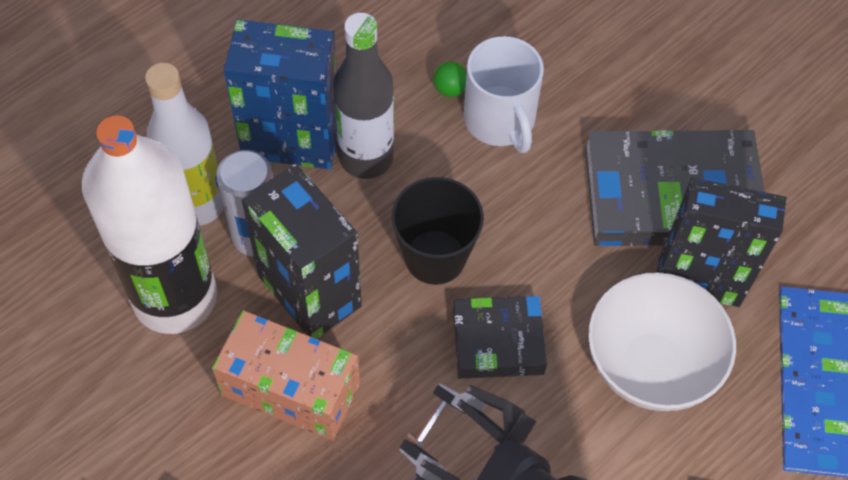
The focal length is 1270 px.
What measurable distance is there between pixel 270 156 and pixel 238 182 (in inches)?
6.33

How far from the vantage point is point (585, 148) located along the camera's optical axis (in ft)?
4.615

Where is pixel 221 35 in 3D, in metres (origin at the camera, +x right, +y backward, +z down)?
(-0.234, -1.471, -0.236)

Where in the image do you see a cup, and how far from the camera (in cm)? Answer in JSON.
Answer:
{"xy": [437, 227], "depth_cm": 134.6}

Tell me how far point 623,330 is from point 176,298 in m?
0.449

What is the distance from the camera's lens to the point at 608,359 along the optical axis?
1278 mm

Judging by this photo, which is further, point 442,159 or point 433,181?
point 442,159

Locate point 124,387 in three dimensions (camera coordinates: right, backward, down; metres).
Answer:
(-0.298, -1.267, 0.147)

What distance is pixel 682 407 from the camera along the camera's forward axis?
121.1 centimetres

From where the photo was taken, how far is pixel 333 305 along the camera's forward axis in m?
1.259

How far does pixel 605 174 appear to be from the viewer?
1.356 metres

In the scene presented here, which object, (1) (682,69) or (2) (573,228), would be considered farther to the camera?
(1) (682,69)

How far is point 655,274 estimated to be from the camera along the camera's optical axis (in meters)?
1.275

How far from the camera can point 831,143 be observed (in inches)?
55.78

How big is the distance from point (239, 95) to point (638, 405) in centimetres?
50.0

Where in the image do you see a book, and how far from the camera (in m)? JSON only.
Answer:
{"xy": [659, 177], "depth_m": 1.356}

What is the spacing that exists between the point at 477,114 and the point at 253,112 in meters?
0.241

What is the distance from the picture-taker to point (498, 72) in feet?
4.648

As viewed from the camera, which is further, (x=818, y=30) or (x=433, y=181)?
(x=818, y=30)
